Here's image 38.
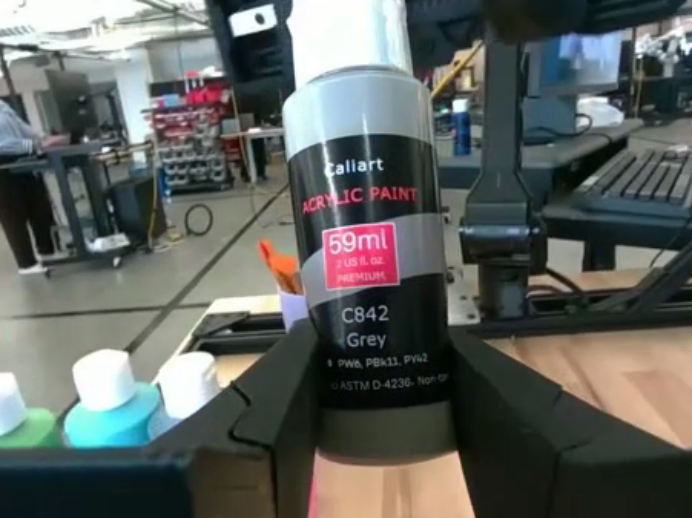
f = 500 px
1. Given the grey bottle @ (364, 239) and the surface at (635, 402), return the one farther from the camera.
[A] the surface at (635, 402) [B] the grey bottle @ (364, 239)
[A] the surface at (635, 402)
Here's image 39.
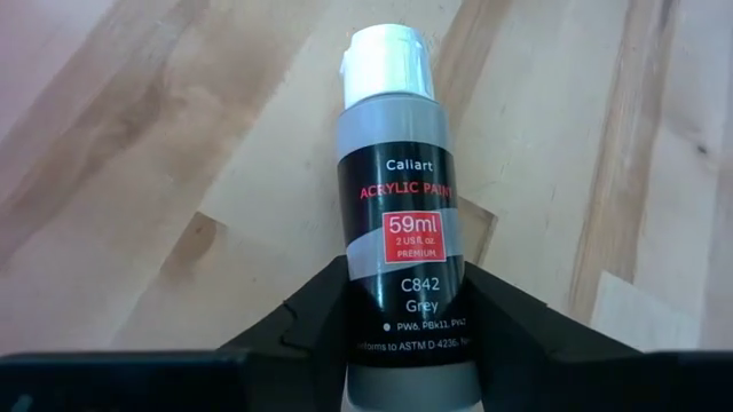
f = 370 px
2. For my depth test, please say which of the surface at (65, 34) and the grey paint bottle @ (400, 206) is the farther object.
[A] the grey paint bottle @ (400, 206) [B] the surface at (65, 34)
[B] the surface at (65, 34)
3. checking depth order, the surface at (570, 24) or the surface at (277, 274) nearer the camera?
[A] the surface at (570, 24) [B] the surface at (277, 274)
[B] the surface at (277, 274)
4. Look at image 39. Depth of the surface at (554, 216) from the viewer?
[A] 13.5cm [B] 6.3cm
[A] 13.5cm
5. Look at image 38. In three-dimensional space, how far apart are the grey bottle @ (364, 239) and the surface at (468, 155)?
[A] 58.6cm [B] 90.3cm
[B] 90.3cm
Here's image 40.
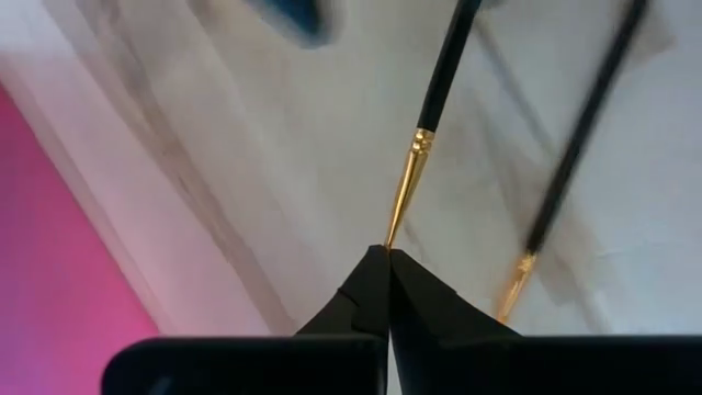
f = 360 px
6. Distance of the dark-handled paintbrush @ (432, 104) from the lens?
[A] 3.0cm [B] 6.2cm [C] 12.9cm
[C] 12.9cm
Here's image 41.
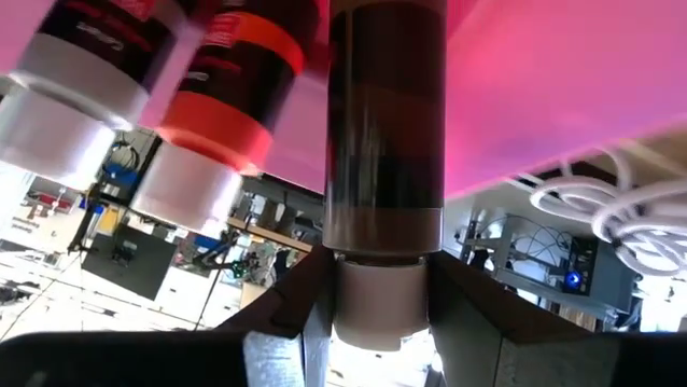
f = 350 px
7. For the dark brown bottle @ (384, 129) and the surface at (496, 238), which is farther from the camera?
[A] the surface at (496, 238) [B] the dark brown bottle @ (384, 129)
[A] the surface at (496, 238)
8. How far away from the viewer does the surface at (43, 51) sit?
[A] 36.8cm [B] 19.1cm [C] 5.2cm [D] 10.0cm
[D] 10.0cm
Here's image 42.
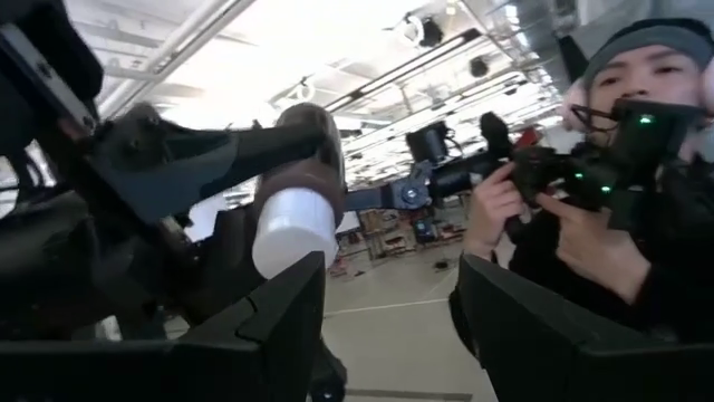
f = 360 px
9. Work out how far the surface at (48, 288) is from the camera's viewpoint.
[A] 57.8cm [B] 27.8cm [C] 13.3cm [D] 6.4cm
[C] 13.3cm
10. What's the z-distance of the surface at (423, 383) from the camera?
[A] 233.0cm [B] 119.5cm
[A] 233.0cm
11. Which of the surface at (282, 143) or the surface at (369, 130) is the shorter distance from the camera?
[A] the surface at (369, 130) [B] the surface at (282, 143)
[B] the surface at (282, 143)
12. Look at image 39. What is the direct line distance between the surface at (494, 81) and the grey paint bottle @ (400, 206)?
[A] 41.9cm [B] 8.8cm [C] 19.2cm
[B] 8.8cm
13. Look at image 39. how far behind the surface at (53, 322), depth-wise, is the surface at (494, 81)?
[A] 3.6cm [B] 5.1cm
[B] 5.1cm
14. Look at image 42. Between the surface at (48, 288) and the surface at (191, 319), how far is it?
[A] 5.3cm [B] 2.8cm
[A] 5.3cm
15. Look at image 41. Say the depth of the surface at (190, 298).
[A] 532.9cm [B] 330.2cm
[B] 330.2cm
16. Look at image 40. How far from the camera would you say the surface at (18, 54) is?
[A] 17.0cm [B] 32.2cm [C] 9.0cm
[A] 17.0cm
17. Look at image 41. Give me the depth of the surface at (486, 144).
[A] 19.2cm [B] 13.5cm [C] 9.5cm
[C] 9.5cm
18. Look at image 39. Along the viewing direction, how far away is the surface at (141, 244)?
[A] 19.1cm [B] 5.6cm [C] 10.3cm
[C] 10.3cm
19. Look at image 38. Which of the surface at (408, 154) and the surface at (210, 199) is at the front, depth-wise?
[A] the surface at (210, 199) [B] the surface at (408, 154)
[B] the surface at (408, 154)
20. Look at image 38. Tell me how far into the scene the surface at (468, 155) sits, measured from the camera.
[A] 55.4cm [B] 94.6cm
[B] 94.6cm
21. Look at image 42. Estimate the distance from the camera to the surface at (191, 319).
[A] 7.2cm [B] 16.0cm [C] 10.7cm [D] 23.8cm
[B] 16.0cm
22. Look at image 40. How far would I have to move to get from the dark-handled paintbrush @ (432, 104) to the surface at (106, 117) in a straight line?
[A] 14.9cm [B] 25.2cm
[A] 14.9cm
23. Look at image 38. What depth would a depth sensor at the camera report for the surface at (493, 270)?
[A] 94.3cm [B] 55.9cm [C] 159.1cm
[B] 55.9cm
